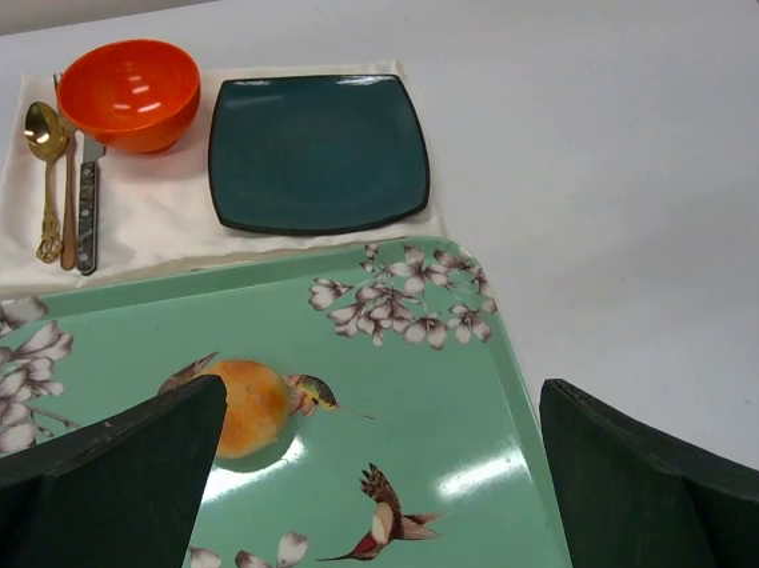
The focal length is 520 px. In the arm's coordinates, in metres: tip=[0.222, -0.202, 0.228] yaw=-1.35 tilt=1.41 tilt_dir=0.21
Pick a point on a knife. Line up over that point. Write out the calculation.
Knife: at (94, 150)
Where the gripper would land: (363, 521)
Gap right in the picture ≈ -0.252 m
Gap up in the picture ≈ 0.303 m
Picture right, in the arm's axes = (cos(yaw), sin(yaw)) = (cos(-1.35), sin(-1.35)) = (0.219, -0.976)
Picture up, in the arm's axes = (-sin(yaw), cos(yaw)) = (0.976, 0.219)
Move = gap right × picture right + gap up × picture up = -0.252 × (0.219, -0.976) + 0.303 × (0.976, 0.219) = (0.241, 0.312) m
Target = tip + move = (0.222, -0.202) + (0.241, 0.312) = (0.463, 0.110) m
Length of the move = √(0.241² + 0.312²) = 0.394 m
Already lined up (within 0.02 m)? 0.394 ≥ 0.02, so no
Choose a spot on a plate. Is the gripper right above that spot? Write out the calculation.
Plate: at (316, 154)
Where the gripper would land: (363, 521)
Gap right in the picture ≈ -0.054 m
Gap up in the picture ≈ 0.300 m
Picture right, in the arm's axes = (cos(yaw), sin(yaw)) = (cos(-1.35), sin(-1.35)) = (0.219, -0.976)
Picture up, in the arm's axes = (-sin(yaw), cos(yaw)) = (0.976, 0.219)
Move = gap right × picture right + gap up × picture up = -0.054 × (0.219, -0.976) + 0.300 × (0.976, 0.219) = (0.281, 0.118) m
Target = tip + move = (0.222, -0.202) + (0.281, 0.118) = (0.503, -0.084) m
Length of the move = √(0.281² + 0.118²) = 0.305 m
Lined up (within 0.02 m)? 0.305 ≥ 0.02, so no
